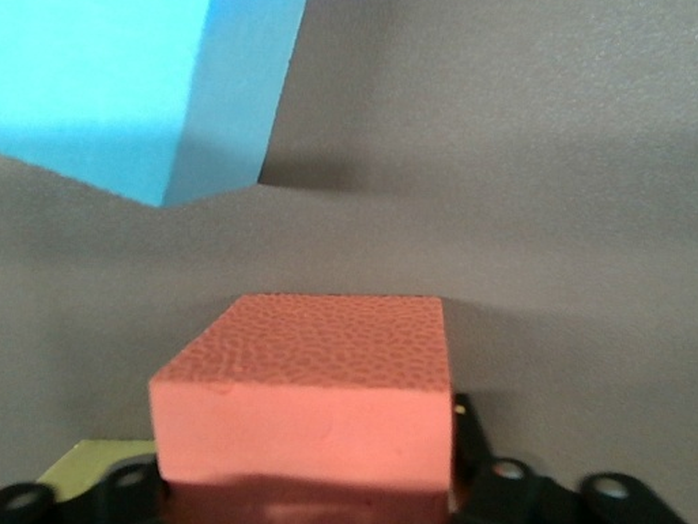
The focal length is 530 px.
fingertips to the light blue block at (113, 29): 12.3 cm.
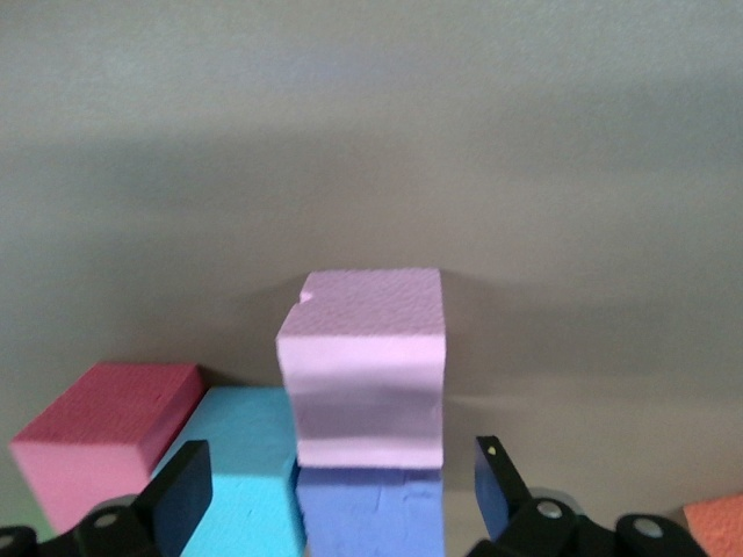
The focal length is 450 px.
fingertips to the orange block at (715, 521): 22.1 cm.
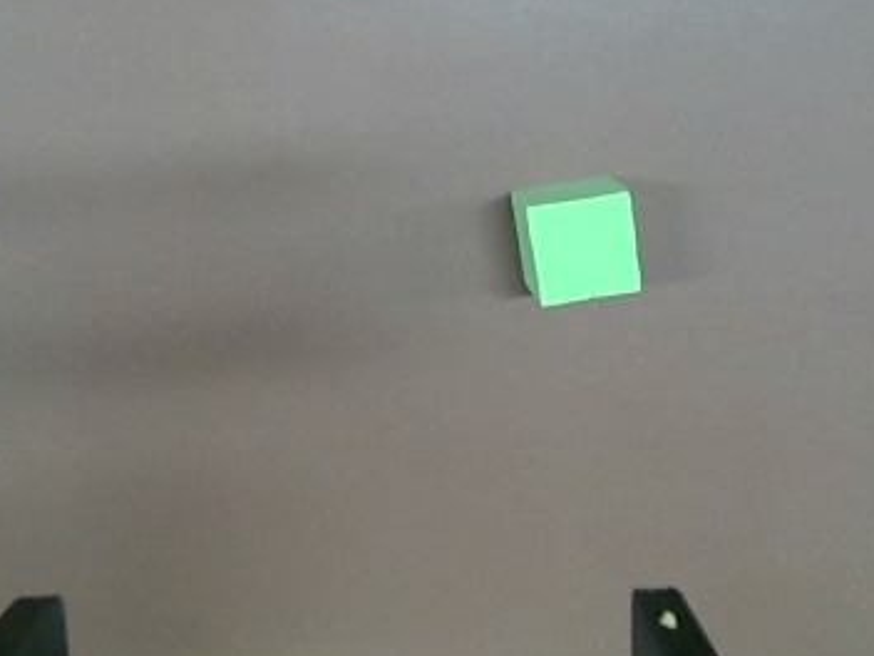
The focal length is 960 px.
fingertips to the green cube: 39.8 cm.
